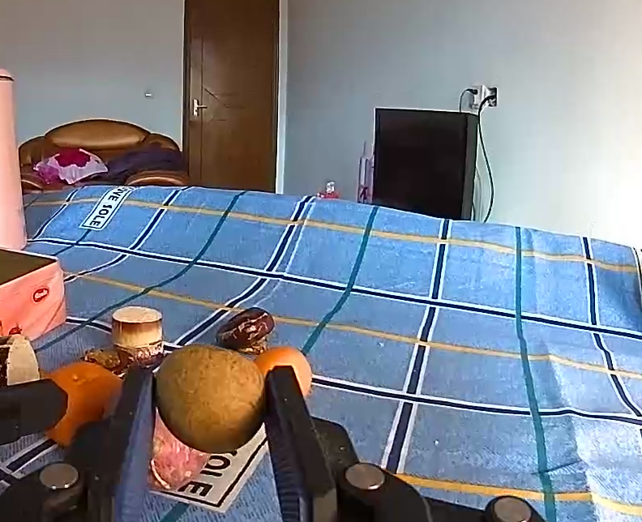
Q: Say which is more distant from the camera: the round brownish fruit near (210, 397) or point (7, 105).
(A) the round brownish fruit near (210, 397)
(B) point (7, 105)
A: B
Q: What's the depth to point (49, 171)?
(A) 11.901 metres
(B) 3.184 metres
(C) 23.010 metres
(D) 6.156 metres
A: B
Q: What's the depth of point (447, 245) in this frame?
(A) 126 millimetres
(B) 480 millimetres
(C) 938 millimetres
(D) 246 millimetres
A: B
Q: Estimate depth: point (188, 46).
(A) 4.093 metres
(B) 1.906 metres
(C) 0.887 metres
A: A
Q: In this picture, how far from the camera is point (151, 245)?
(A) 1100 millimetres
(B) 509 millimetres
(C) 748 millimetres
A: B
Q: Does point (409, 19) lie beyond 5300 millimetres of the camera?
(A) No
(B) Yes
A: A
